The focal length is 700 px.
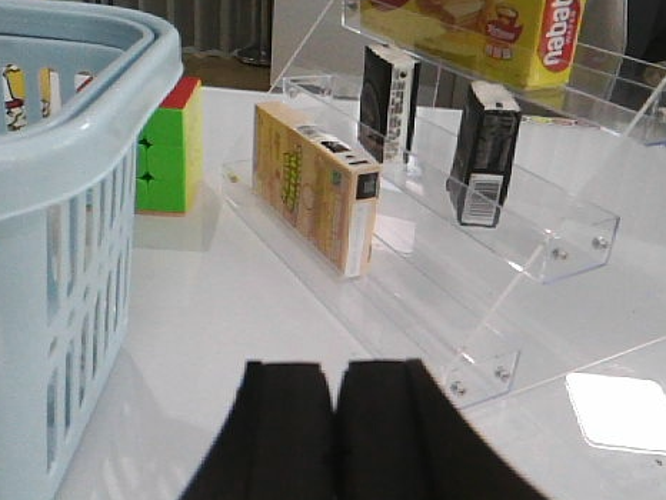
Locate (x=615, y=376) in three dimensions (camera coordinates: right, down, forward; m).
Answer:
(0.171, 0.076, 0.436)

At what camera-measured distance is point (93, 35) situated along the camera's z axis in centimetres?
36.3

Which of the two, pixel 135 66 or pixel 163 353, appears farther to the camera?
pixel 163 353

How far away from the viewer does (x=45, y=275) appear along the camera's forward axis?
0.240 m

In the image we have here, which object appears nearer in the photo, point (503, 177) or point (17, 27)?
point (17, 27)

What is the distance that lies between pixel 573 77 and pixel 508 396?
8.06 inches

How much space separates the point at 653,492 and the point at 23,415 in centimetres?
29.4

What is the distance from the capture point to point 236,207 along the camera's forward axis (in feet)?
1.945

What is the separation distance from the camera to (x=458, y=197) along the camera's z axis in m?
0.421

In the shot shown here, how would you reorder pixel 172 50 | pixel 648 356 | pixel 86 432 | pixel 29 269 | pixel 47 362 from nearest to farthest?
1. pixel 29 269
2. pixel 47 362
3. pixel 172 50
4. pixel 86 432
5. pixel 648 356

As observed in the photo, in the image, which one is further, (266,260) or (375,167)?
(266,260)

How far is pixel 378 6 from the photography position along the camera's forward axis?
1.802 feet

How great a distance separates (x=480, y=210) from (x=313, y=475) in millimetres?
345

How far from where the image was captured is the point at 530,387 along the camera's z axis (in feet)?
1.377

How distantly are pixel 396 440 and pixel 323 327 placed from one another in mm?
361

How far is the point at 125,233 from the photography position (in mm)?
366

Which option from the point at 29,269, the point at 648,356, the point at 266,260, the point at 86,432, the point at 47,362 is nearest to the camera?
the point at 29,269

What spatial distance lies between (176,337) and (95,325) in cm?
9.8

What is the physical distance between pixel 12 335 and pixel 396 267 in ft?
1.078

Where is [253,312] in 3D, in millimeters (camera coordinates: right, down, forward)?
(-52, 41, 464)

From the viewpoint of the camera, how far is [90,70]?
0.367 meters

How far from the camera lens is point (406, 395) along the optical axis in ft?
0.344

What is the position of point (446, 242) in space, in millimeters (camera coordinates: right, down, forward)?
(91, -6, 568)
